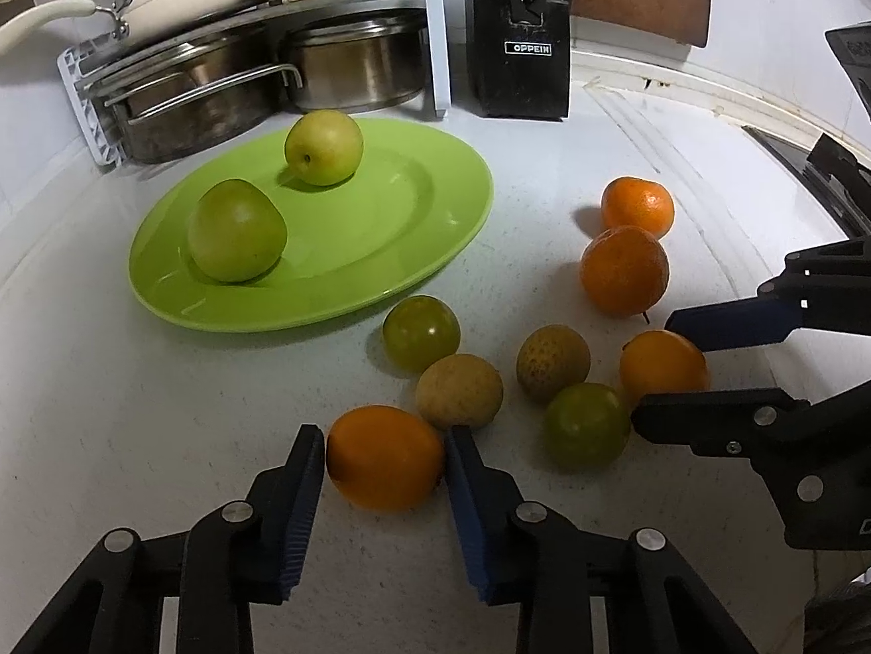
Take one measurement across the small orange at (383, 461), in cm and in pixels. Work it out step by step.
Physical size ≈ 3.1 cm
Endpoints: (380, 512), (388, 406)
Apparent size = √((388 − 380)² + (512 − 406)²) = 106 px
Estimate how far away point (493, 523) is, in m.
0.076
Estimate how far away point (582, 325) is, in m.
0.163
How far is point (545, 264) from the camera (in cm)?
18.9
